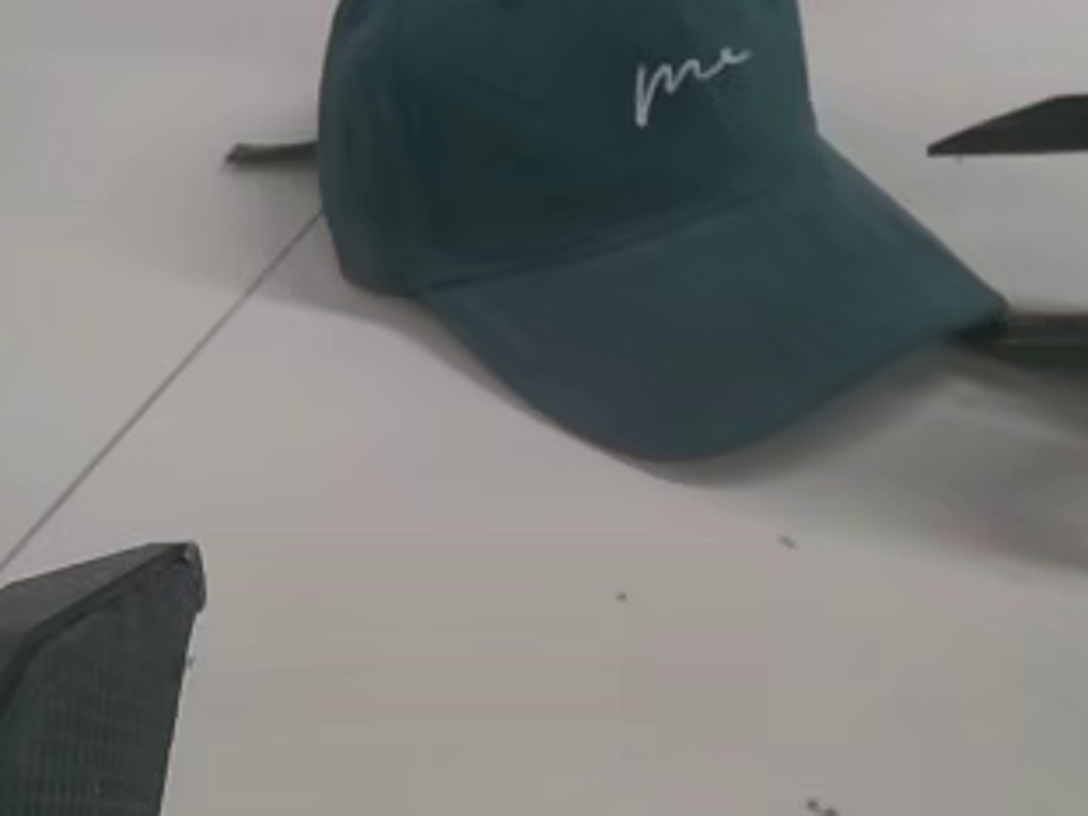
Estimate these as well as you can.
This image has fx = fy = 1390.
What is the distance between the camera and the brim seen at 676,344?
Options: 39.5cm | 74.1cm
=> 39.5cm
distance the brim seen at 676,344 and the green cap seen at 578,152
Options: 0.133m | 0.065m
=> 0.065m
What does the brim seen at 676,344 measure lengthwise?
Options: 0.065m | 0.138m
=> 0.138m
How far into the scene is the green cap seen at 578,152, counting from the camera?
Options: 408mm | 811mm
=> 408mm
